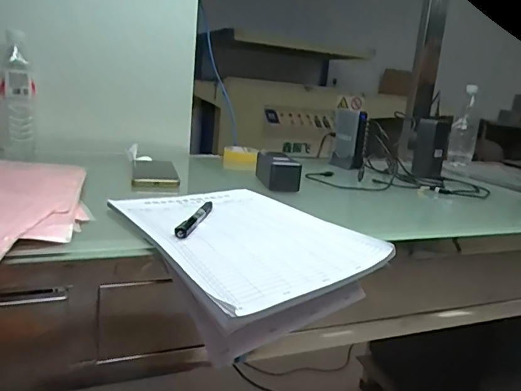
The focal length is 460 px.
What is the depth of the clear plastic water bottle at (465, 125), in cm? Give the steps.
Endpoints: (472, 84), (457, 164)
Actual size ≈ 23.4 cm
Size in the image = √((472 − 457)² + (164 − 84)²) = 81 px
Distance from the camera = focal length × actual size ÷ size in the image = 460 × 23.4 ÷ 81 = 132.9 cm
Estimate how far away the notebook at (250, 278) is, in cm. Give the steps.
Endpoints: (107, 200), (395, 254)
Actual size ≈ 35.1 cm
Size in the image = √((395 − 107)² + (254 − 200)²) = 293 px
Distance from the camera = focal length × actual size ÷ size in the image = 460 × 35.1 ÷ 293 = 55.1 cm
